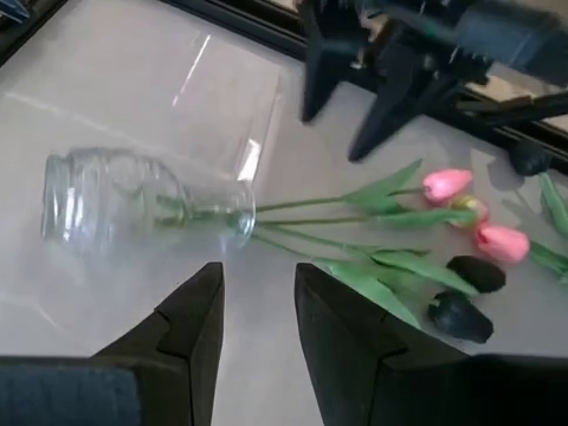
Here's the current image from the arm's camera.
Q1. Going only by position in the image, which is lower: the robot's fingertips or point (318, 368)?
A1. point (318, 368)

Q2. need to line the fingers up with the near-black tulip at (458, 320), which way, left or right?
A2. right

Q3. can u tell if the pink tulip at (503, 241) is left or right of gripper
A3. right

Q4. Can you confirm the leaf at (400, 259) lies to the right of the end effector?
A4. yep

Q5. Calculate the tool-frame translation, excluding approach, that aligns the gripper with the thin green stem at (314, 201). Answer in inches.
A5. 2.6 inches right and 2.0 inches down

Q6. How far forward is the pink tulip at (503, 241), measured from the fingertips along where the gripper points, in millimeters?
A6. 239 millimeters

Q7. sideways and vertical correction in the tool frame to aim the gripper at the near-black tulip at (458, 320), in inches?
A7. 6.7 inches right and 4.9 inches down

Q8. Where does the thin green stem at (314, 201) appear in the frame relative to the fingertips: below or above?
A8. above

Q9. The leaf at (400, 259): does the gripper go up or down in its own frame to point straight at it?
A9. down

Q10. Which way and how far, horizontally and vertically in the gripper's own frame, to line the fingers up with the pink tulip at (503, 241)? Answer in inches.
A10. 10.0 inches right and 3.6 inches down

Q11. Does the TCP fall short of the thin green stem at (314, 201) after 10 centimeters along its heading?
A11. yep

